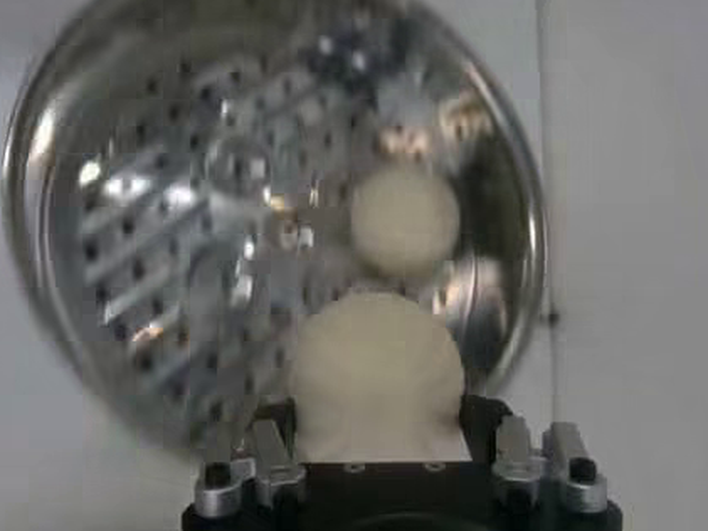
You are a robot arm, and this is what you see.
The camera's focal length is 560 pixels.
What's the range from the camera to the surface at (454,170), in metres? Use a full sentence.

The depth of the surface at (454,170) is 0.384 metres.

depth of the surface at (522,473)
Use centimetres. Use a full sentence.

The surface at (522,473) lies at roughly 14.9 centimetres from the camera.

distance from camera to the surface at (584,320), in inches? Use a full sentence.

Measured from the camera, the surface at (584,320) is 22.9 inches away.

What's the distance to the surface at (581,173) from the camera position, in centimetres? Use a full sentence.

In this image, the depth of the surface at (581,173) is roughly 61.4 centimetres.

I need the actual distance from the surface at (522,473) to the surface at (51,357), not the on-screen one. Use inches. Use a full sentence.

The surface at (51,357) lies at a distance from the surface at (522,473) of about 15.7 inches.

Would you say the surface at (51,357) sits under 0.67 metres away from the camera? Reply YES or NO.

YES

